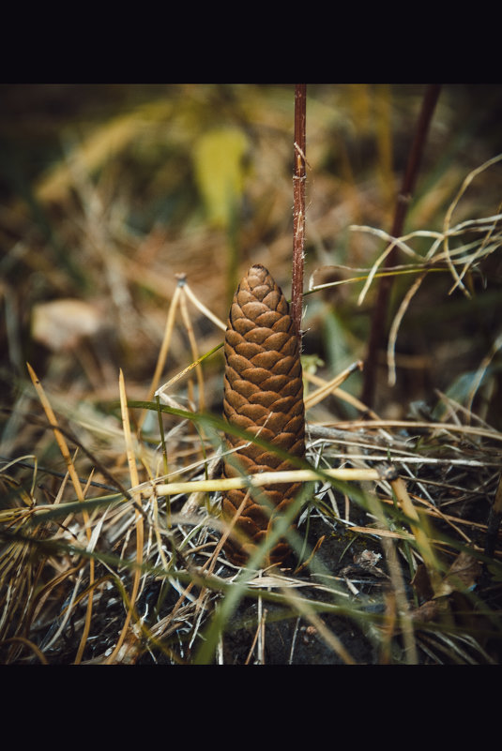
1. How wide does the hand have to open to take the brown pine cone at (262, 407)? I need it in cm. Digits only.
2.4
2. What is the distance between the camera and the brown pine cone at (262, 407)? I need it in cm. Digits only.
20.7
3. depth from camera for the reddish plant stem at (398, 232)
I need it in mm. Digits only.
304
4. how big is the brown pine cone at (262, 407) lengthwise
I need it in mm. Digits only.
95
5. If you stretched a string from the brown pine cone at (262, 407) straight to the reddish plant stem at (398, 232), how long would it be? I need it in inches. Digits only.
5.5
